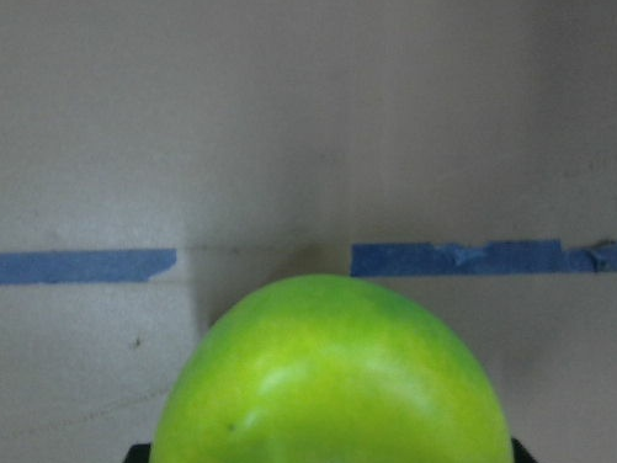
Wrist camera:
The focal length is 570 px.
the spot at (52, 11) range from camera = 15.0 centimeters
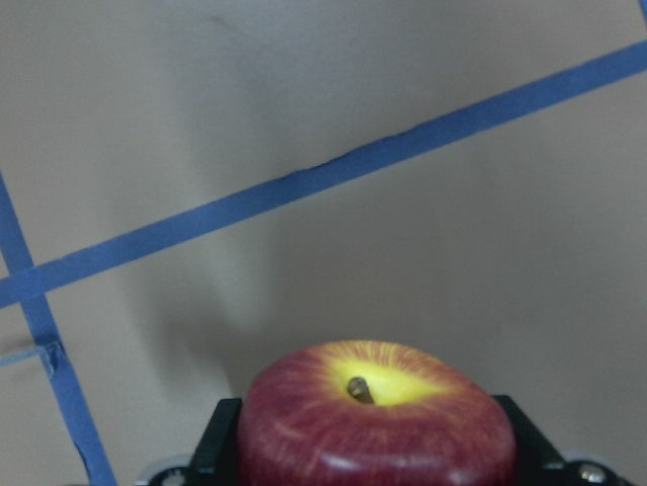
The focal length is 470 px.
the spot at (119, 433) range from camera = 16.8 centimeters
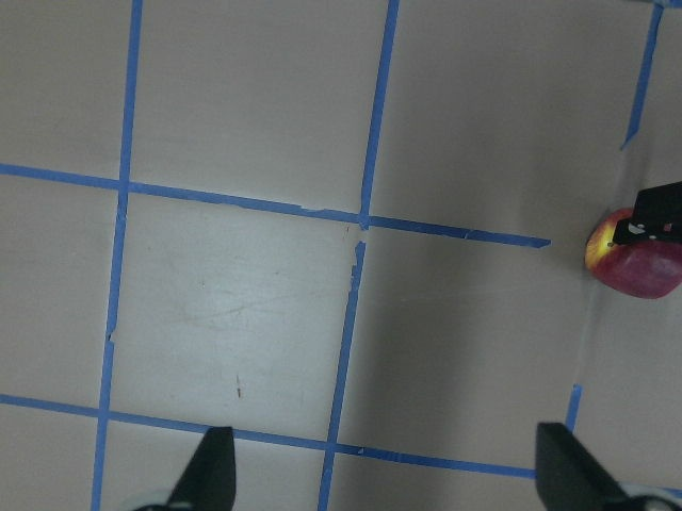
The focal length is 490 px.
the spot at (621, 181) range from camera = 47.7 centimeters
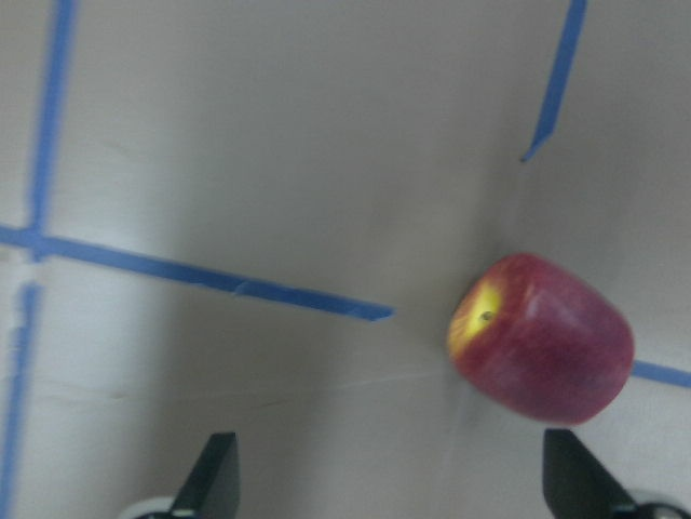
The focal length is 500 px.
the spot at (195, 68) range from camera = 28.2 centimeters
